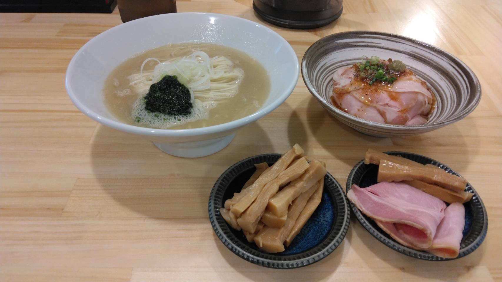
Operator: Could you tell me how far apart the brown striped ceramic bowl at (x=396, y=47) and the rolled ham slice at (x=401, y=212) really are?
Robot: 9 in
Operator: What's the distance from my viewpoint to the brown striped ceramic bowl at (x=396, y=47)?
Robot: 16 in
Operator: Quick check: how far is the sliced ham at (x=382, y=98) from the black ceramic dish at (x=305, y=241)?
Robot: 7 in
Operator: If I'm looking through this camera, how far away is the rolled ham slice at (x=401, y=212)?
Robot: 10 in
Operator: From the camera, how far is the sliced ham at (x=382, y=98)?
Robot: 14 in
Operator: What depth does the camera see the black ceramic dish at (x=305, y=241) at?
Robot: 10 in
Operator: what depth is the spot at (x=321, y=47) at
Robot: 15 in
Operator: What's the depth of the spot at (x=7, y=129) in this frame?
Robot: 14 in
